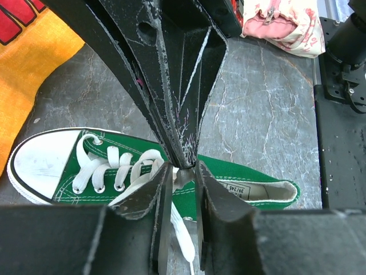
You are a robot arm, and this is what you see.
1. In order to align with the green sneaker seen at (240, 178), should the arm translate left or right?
Right
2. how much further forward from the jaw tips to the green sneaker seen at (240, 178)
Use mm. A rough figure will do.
22 millimetres
